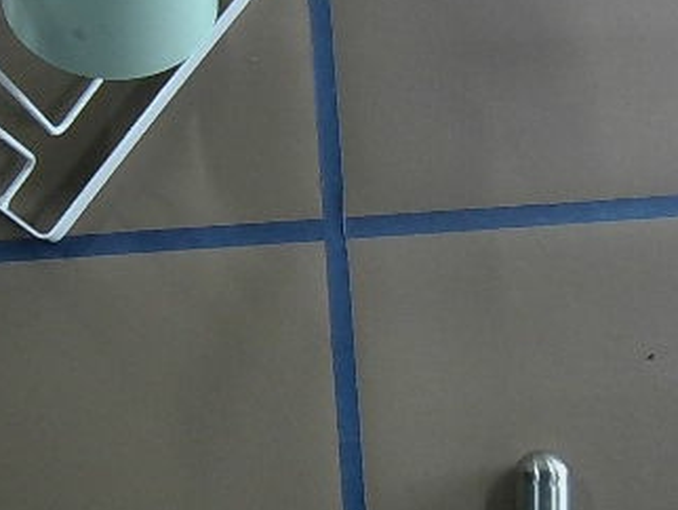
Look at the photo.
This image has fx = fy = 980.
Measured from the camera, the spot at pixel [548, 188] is 17.1 inches away.
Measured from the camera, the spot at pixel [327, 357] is 16.8 inches away.
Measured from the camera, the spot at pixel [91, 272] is 17.0 inches away.
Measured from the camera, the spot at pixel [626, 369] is 16.8 inches away.
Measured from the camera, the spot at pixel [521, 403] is 16.7 inches away.
